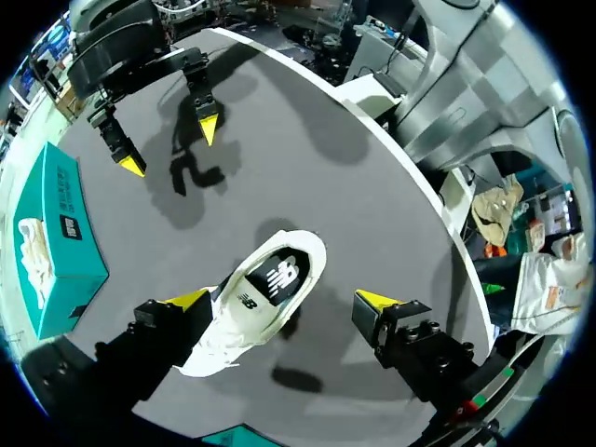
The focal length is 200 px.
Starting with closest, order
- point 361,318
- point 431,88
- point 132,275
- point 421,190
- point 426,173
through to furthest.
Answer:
point 361,318
point 132,275
point 421,190
point 431,88
point 426,173

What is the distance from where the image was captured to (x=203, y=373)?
20.2cm

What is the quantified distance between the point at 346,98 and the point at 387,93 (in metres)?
0.567

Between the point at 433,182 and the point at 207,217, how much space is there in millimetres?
843

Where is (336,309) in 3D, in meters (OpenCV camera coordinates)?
(0.074, 0.142, 0.296)

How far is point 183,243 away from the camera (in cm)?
28.5

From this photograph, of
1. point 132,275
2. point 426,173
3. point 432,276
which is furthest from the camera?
point 426,173

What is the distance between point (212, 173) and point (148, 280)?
220 mm

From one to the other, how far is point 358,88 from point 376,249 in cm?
76.3

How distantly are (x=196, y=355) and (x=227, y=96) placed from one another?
48.1cm

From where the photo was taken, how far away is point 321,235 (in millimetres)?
317

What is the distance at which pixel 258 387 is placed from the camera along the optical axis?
252mm

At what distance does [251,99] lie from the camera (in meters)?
0.355

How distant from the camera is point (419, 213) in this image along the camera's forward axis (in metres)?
0.353

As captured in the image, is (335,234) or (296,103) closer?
(335,234)

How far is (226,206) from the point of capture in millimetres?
306

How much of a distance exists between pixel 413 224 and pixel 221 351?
400 mm

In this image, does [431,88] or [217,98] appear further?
[431,88]

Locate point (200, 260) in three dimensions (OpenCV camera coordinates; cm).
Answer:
(-14.3, 5.9, 28.4)

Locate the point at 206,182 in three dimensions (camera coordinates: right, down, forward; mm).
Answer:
(-145, -70, 309)

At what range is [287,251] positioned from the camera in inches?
10.33

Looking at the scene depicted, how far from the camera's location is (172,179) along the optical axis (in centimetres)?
30.2

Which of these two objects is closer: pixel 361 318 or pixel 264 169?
pixel 361 318
